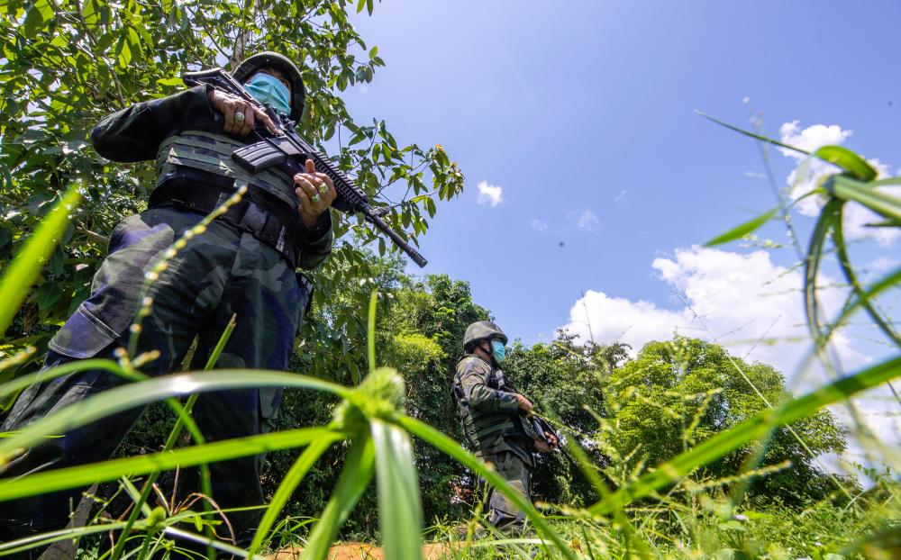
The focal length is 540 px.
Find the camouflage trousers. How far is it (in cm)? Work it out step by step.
Position in the image: (515, 480)
Opposite edges: (506, 532), (511, 451)
Apparent span = √((511 − 506)² + (532 − 451)²) = 81 px
Actual span ≈ 68.0 cm
Depth = focal length × actual span / apparent span = 540 × 68.0 / 81 = 453.3 cm
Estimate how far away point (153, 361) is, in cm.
175.7
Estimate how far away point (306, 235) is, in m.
2.559
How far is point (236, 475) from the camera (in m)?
1.823
